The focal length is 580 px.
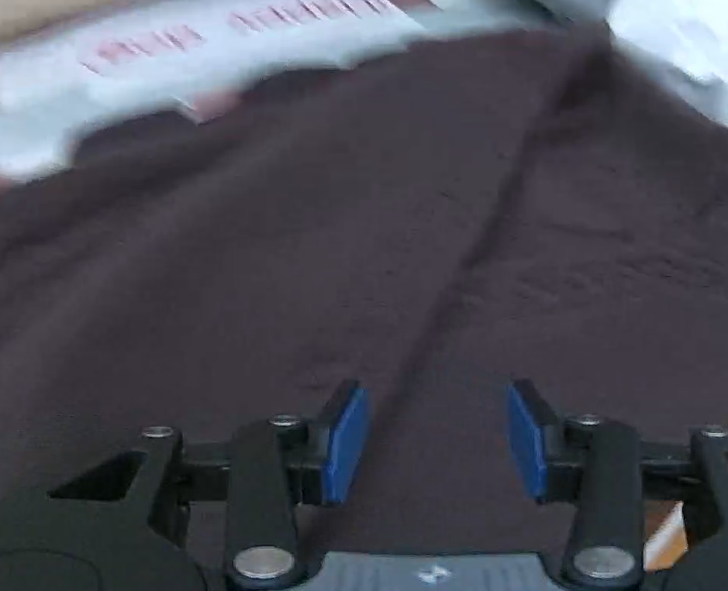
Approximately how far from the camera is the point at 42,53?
1.281 feet

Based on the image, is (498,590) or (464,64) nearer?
(498,590)

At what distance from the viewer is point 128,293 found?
0.869ft

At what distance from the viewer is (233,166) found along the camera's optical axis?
316 mm

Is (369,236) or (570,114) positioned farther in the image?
(570,114)

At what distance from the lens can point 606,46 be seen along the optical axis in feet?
1.33

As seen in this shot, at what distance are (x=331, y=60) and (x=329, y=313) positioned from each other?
24.0cm

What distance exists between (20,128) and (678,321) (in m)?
0.44

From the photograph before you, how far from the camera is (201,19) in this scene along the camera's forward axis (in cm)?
44.2

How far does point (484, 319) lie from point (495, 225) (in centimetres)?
6.6

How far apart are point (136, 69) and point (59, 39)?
0.10 m

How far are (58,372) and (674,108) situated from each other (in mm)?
437

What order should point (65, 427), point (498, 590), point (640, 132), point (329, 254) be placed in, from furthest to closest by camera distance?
point (640, 132) → point (329, 254) → point (65, 427) → point (498, 590)

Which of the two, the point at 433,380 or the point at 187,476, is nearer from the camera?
the point at 187,476

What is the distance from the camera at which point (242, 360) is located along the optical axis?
260mm

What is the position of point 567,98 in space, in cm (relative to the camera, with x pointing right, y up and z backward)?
(15.0, 14.8, -39.9)

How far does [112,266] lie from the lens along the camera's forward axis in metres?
0.27

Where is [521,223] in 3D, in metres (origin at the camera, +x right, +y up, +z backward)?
(0.092, 0.042, -0.331)

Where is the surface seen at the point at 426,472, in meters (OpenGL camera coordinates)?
(0.026, -0.076, -0.240)

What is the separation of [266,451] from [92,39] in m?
0.44

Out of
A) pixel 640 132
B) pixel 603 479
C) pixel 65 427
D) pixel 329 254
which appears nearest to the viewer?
pixel 603 479

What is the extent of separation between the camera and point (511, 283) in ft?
1.00

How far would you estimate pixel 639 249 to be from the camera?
0.33 metres
